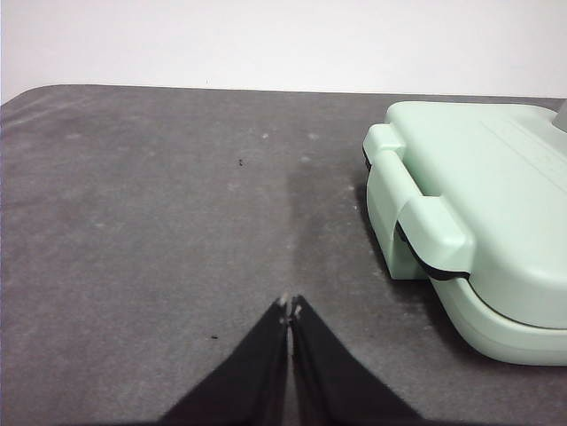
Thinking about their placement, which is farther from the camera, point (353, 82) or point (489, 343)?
point (353, 82)

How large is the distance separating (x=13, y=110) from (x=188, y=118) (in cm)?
24.1

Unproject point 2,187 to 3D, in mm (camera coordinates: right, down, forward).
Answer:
(-277, -25, 389)

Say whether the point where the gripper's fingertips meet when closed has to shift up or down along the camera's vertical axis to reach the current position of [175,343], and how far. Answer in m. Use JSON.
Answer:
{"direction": "down", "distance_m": 0.051}

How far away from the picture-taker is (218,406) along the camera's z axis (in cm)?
7.0

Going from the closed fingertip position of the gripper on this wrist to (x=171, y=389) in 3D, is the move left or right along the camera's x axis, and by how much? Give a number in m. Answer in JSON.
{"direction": "left", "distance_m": 0.067}

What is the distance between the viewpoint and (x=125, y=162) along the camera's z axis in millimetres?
443

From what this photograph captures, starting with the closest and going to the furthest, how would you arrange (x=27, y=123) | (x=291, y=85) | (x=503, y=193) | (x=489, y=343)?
(x=489, y=343) → (x=503, y=193) → (x=27, y=123) → (x=291, y=85)

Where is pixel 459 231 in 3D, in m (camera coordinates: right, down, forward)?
(0.093, 0.010, 0.223)

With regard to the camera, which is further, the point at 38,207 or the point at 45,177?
the point at 45,177

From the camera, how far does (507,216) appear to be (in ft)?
0.732

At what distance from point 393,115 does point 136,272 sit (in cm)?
25.3

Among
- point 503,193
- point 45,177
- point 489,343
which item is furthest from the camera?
point 45,177

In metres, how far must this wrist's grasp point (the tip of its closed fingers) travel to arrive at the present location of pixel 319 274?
0.186

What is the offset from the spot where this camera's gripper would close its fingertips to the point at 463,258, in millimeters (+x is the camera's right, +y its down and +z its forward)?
(92, -5, 94)

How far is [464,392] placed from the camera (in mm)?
231

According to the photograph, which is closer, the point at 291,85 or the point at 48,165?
the point at 48,165

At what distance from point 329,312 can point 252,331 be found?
0.187m

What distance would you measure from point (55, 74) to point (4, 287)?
1.638 ft

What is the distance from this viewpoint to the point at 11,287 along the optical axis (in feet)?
0.924

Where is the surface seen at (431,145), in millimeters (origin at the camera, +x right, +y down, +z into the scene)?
(106, -51, 304)

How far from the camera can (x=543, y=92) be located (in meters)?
0.726

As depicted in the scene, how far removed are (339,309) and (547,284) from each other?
13.0 centimetres

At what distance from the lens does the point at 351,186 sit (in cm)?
42.2

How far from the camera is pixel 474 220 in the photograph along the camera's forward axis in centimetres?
22.5

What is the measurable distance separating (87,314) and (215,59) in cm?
50.7

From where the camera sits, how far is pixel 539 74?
709mm
